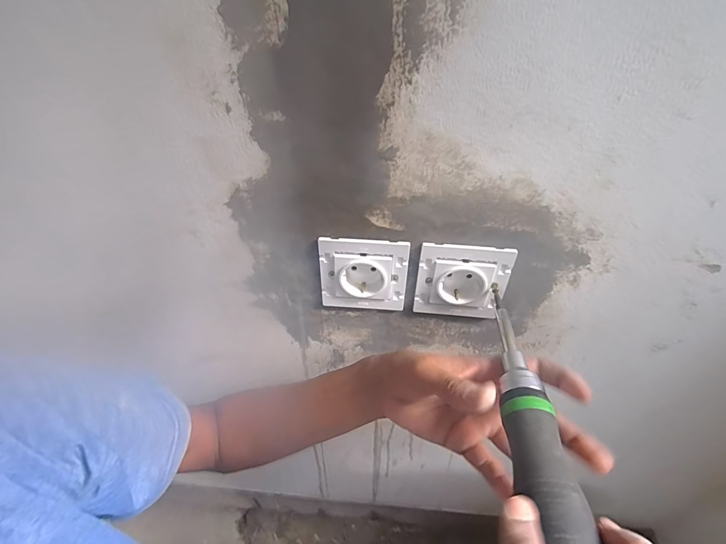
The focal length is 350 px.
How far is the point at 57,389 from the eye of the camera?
0.230 metres

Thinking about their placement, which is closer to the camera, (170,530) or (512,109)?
(512,109)

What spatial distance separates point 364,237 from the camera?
31.9 centimetres

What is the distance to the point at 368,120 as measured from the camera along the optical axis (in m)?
0.258

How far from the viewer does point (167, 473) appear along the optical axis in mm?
307

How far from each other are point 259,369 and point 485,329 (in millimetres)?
281

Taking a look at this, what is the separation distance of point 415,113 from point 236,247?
202 millimetres

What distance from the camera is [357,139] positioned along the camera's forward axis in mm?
267

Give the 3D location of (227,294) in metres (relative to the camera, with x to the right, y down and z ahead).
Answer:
(-0.143, 0.023, 0.374)

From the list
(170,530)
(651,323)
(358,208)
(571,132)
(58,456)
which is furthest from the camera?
(170,530)

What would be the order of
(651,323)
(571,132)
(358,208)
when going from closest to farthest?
(571,132) < (358,208) < (651,323)

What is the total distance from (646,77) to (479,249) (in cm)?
15.8

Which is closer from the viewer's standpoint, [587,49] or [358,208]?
[587,49]

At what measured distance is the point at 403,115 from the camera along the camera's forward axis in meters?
0.254

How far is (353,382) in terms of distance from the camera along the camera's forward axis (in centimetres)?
32.9

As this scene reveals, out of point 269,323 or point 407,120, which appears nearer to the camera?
point 407,120

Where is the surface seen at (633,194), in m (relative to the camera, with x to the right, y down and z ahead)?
(0.209, -0.060, 0.274)

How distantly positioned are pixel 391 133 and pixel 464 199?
81 millimetres

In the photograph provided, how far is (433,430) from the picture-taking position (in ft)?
0.925

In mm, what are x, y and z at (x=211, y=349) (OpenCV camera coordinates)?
(-187, 96, 436)

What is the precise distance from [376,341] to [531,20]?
310mm

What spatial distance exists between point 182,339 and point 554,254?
41.6 centimetres

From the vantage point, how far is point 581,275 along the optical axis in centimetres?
32.4
